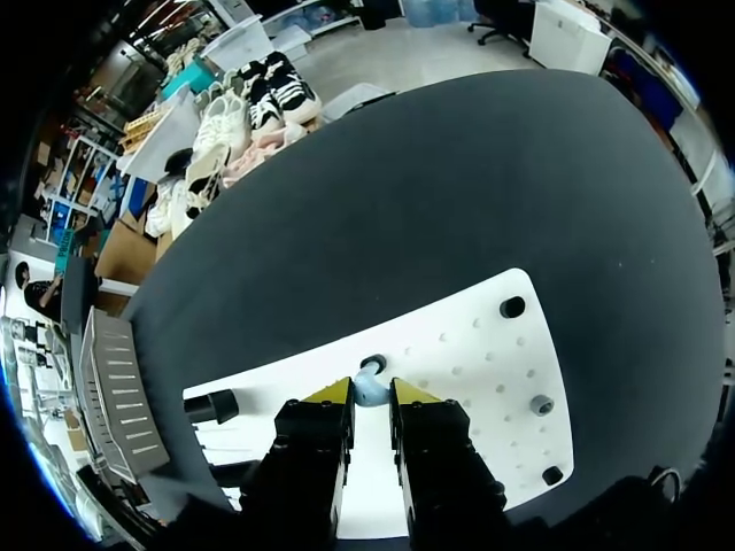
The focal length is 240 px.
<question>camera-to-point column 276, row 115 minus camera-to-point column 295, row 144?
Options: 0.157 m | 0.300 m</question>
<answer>0.300 m</answer>
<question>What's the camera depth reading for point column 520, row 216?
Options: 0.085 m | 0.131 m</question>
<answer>0.131 m</answer>
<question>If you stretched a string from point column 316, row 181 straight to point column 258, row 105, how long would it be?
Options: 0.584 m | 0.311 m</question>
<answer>0.584 m</answer>
